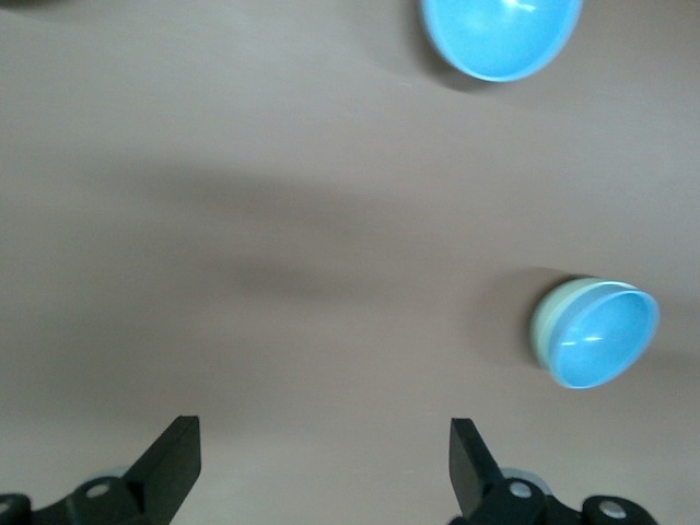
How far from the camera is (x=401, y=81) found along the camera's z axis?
0.40 metres

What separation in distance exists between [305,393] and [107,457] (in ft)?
0.77

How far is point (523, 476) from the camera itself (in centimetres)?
63.3

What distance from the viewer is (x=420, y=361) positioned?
1.709 feet

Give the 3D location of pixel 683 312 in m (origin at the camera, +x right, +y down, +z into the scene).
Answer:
(0.456, 0.062, 0.581)

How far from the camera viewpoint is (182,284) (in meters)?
0.42

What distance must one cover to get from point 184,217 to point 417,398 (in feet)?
1.16

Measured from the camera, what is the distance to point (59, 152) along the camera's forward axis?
1.189ft

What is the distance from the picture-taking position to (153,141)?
0.38 m

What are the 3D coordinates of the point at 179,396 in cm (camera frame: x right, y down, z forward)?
(-19.4, 14.4, 47.1)

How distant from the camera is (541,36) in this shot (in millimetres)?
388

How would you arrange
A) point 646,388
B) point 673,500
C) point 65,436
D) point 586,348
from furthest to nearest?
point 673,500 → point 646,388 → point 586,348 → point 65,436

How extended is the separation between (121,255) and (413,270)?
0.976 ft

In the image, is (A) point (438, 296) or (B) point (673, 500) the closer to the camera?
(A) point (438, 296)

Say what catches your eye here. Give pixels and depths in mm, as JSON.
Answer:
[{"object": "blue bowl", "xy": [601, 337], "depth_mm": 532}]

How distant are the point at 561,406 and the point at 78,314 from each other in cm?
61.6

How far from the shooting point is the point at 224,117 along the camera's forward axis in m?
0.38

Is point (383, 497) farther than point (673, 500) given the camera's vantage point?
No
